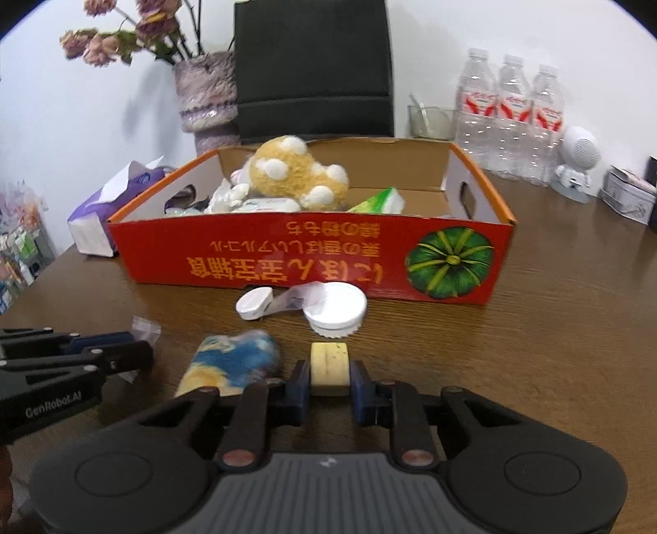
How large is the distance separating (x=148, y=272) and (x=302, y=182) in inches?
6.60

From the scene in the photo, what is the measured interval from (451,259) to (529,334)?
0.271 feet

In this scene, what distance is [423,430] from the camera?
67 mm

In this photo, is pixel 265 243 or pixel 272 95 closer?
pixel 265 243

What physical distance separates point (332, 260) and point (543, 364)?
16.3 cm

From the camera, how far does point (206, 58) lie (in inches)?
14.75

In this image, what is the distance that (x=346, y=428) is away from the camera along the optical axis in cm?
15.0

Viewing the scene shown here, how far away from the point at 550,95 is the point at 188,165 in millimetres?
563

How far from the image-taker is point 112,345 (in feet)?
0.496

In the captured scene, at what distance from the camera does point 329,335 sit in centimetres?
19.7

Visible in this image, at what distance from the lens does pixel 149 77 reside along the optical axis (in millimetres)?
515

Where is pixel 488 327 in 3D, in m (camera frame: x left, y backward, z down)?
(-0.112, -0.194, 0.021)

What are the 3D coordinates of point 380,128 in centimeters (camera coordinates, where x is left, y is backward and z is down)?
(-7.6, -39.7, -24.9)

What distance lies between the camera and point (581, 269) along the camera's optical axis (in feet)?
0.778

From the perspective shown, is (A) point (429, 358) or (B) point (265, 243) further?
(B) point (265, 243)

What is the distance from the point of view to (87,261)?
0.321 metres

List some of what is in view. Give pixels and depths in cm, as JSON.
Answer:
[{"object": "pale yellow block", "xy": [329, 369], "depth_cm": 13.7}, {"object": "red cardboard box", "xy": [312, 259], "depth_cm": 20.7}, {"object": "plush toy", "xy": [296, 173], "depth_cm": 26.4}, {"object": "white lid", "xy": [337, 306], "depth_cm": 19.5}, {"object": "small white cap", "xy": [255, 304], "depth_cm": 21.0}, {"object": "wooden table", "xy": [554, 329], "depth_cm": 18.5}]

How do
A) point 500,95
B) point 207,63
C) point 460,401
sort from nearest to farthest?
1. point 460,401
2. point 500,95
3. point 207,63
